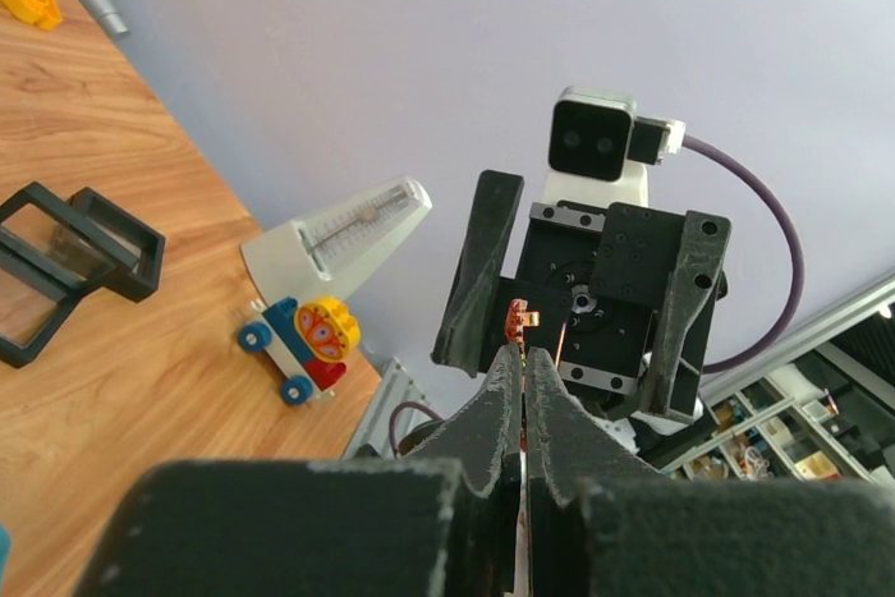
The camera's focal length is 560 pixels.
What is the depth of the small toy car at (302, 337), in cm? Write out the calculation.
True span ≈ 9.4 cm
Edge pixels: (275, 304), (337, 381)
Span in pixels = sqrt((337 - 275)^2 + (381 - 304)^2) = 99 px
Depth = focal length * true span / span in pixels = 560 * 9.4 / 99 = 53.2 cm
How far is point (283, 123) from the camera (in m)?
0.70
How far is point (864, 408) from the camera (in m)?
4.58
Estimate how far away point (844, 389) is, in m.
4.76
